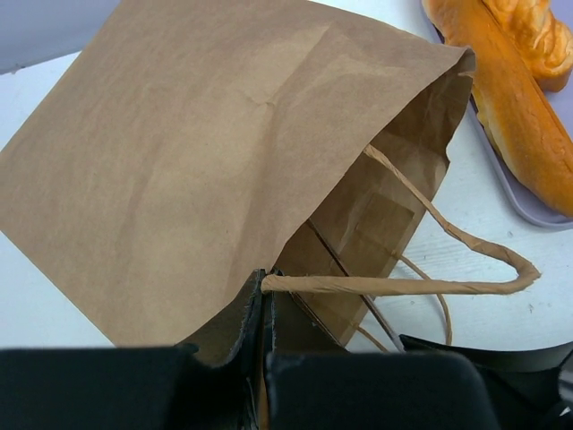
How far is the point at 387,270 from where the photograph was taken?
297mm

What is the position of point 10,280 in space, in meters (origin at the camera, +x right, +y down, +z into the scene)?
(-0.326, 0.073, 0.398)

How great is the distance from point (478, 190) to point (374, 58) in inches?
7.90

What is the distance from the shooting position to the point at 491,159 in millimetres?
332

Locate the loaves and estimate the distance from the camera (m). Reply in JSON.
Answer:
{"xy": [519, 116], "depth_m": 0.286}

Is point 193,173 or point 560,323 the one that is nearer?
point 193,173

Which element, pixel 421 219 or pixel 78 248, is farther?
pixel 421 219

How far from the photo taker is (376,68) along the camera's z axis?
187 millimetres

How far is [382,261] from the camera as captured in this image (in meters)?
0.298

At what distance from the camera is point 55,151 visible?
0.891ft

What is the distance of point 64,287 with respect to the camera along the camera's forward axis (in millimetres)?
246

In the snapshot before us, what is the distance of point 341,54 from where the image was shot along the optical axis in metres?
0.205

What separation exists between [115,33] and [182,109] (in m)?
0.107

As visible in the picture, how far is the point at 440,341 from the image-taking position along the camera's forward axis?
30.1cm

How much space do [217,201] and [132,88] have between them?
127 mm

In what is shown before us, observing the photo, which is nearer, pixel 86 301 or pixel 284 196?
pixel 284 196

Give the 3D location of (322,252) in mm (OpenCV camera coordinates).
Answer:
(26, 29, 297)

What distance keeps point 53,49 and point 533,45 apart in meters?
0.593
